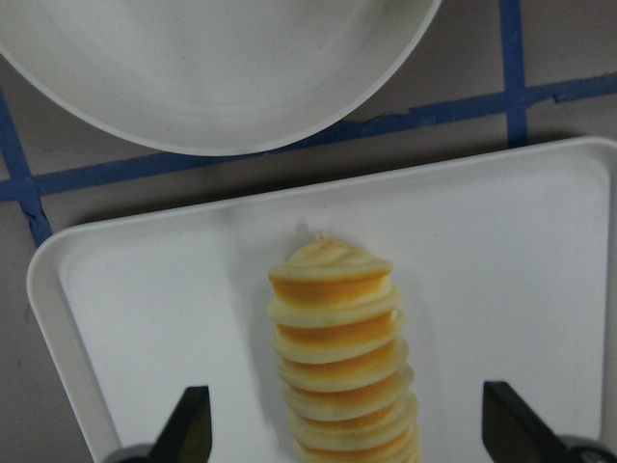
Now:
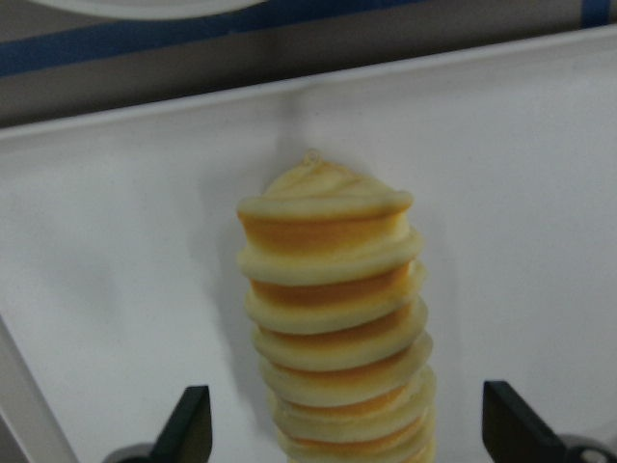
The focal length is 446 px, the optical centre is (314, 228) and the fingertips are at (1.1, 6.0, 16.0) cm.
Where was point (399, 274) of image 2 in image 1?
[384, 320]
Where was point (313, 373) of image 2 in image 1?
[323, 394]
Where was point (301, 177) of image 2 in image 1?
[313, 251]
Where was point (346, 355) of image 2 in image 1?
[347, 379]
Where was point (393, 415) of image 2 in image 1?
[385, 429]
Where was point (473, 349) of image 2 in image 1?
[449, 380]
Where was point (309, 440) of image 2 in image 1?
[321, 450]
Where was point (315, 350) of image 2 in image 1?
[324, 376]
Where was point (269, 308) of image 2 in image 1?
[290, 344]
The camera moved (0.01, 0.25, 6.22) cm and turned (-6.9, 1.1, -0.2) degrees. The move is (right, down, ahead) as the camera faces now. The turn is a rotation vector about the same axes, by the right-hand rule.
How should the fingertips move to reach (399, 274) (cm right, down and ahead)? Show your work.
Match in image 1: (384, 320)
Lens distortion: small
Without the rotation = (384, 320) rotated by (6.9, -1.1, 0.2) degrees = (374, 265)
Shift in x = 374 − 399 = -25 px
Pixels from centre = 374 − 314 = 60 px
Depth = (focal length × move right − pixels from centre × move ahead) ÷ shift = (446 × 0.01 − 60 × 6.22) ÷ (-25) = (4.46 − 373.2) ÷ (-25) = -368.74 ÷ (-25) = 14.7 cm
Right of the camera = (x − centre x) × depth ÷ focal length = (399 − 314) × 14.7 ÷ 446 = 2.8 cm
Down from the camera = (y − centre y) × depth ÷ focal length = (274 − 228) × 14.7 ÷ 446 = 1.5 cm
Offset = (right, down, depth) − fingertips = (2.8, 1.5, 14.7) − (1.1, 6.0, 16.0) = (1.7, -4.5, -1.3) cm
Would closing now pinch that exact spot? no
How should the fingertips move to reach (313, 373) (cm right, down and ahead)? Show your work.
Match in image 1: (323, 394)
Lens distortion: small
Without the rotation = (323, 394) rotated by (6.9, -1.1, 0.2) degrees = (314, 335)
Shift in y = 335 − 373 = -38 px
Pixels from centre = 335 − 228 = 107 px
Depth = (focal length × move down − pixels from centre × move ahead) ÷ shift = (446 × 0.25 − 107 × 6.22) ÷ (-38) = (111.5 − 665.54) ÷ (-38) = -554.04 ÷ (-38) = 14.6 cm
Right of the camera = (x − centre x) × depth ÷ focal length = (313 − 314) × 14.6 ÷ 446 = 0.0 cm
Down from the camera = (y − centre y) × depth ÷ focal length = (373 − 228) × 14.6 ÷ 446 = 4.7 cm
Offset = (right, down, depth) − fingertips = (0.0, 4.7, 14.6) − (1.1, 6.0, 16.0) = (-1.1, -1.3, -1.4) cm
Would closing now pinch that exact spot? maybe
